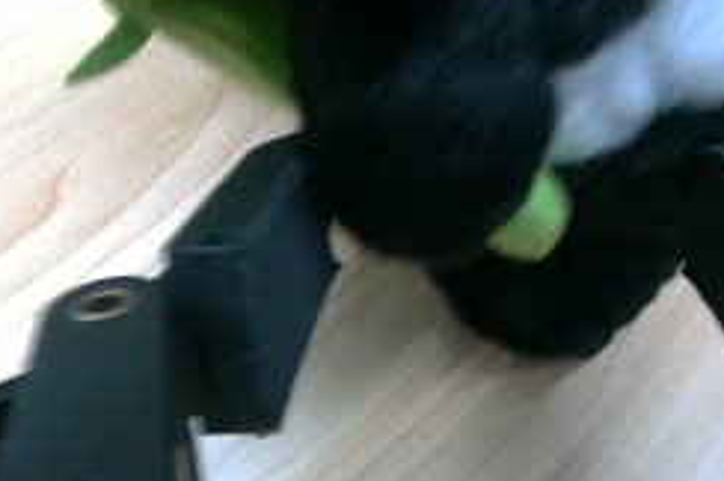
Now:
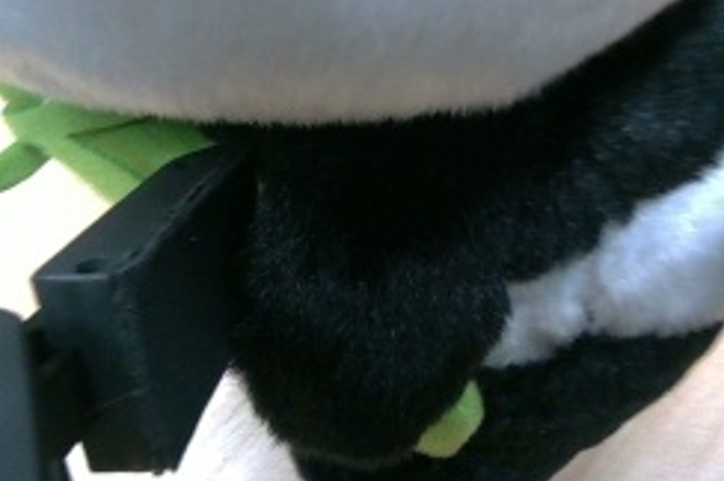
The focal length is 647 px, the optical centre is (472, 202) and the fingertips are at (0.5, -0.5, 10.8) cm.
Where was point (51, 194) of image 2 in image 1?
[163, 65]
